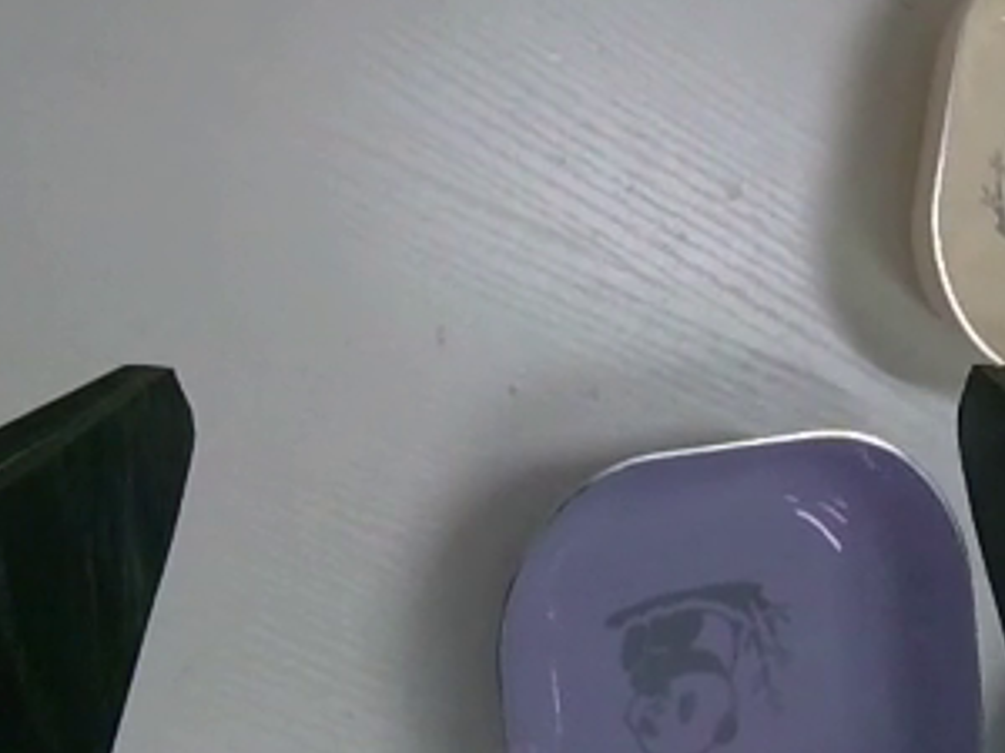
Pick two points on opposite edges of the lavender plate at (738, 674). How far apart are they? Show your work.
Actual size ~ 13.9 cm
Edges: (505, 739), (979, 700)
Size in the image = sqrt((979 - 505)**2 + (739 - 700)**2) = 476 px
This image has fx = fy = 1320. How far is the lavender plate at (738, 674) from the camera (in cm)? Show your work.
Depth = focal length * actual size / size in the image = 1320 * 13.9 / 476 = 38.5 cm
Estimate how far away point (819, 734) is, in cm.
39.1
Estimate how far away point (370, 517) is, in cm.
34.6
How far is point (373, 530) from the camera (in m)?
0.35
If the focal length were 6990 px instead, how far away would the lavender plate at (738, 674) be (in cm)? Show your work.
Depth = focal length * actual size / size in the image = 6990 * 13.9 / 476 = 204.1 cm
